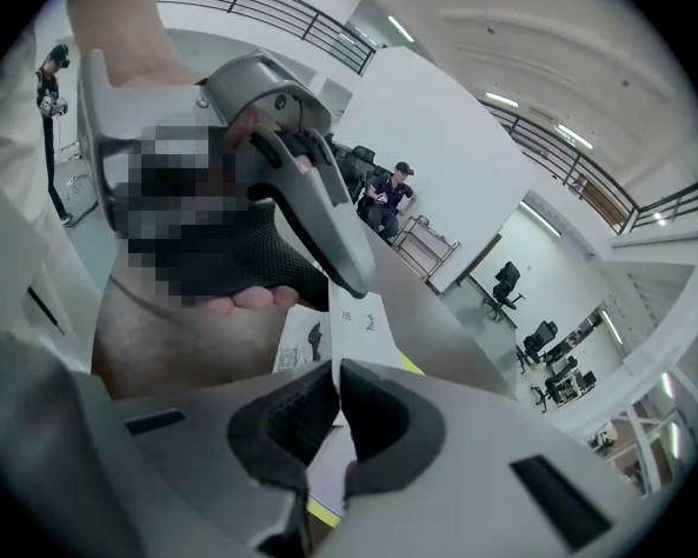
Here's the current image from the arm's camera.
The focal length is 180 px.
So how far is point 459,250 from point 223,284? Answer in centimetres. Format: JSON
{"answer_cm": 259.2}
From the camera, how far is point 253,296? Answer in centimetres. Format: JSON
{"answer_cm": 10.6}
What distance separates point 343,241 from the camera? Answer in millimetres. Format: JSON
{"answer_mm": 104}
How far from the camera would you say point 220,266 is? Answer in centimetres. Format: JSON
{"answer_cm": 9.4}
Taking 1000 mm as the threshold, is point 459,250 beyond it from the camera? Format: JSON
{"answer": true}
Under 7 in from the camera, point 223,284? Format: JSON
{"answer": true}
